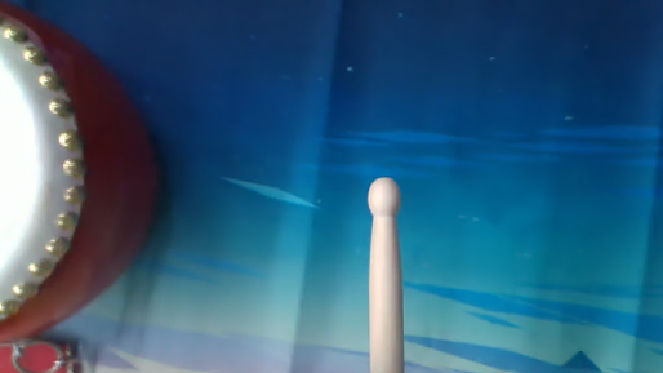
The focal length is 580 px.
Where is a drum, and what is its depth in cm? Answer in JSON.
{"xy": [67, 172], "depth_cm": 27.2}
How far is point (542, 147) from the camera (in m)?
0.39
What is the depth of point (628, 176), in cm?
38.6
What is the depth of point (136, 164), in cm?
33.3
